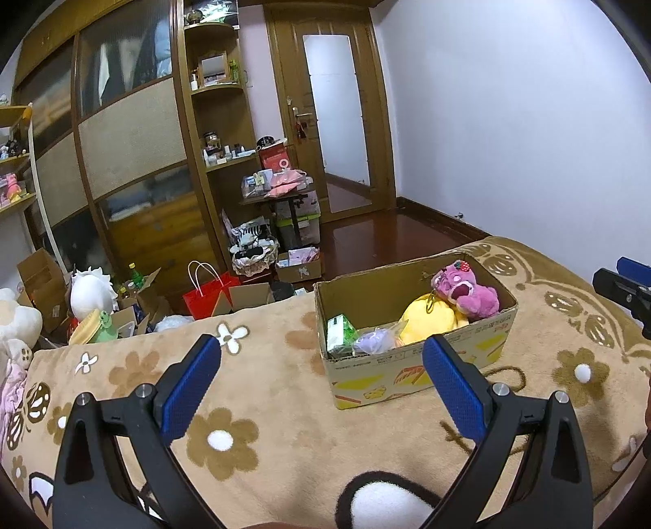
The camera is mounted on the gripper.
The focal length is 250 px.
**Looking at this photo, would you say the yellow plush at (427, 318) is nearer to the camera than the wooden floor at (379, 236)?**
yes

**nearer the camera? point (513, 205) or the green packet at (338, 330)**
the green packet at (338, 330)

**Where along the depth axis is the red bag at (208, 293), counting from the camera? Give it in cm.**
about 88 centimetres

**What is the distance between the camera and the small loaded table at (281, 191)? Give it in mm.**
about 1129 millimetres

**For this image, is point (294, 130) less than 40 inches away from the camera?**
no

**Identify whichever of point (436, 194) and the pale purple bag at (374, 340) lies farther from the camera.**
point (436, 194)

